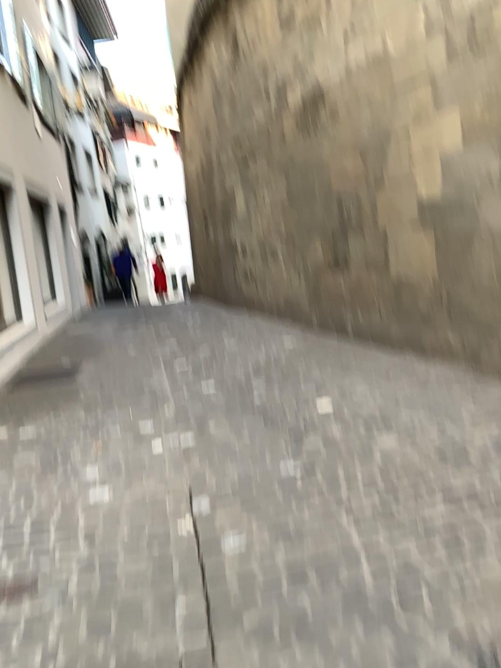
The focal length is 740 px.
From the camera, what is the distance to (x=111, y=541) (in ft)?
11.0

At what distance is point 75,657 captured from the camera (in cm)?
243

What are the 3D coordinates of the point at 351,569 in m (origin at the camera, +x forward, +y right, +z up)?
(2.87, 0.39, -0.90)

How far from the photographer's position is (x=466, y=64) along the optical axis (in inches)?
183

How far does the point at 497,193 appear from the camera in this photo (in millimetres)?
4469

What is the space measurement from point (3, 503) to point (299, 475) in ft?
5.13

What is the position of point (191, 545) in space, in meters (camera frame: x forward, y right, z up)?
(3.26, -0.26, -0.92)

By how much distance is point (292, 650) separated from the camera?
7.76 feet

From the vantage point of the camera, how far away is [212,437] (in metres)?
4.86

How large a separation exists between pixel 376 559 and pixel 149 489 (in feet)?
4.91

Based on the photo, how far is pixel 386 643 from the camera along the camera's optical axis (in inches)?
91.7

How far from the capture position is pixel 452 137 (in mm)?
4853

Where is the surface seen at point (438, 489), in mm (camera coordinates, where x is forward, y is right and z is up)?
(3566, 900, -743)

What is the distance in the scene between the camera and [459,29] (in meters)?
4.68
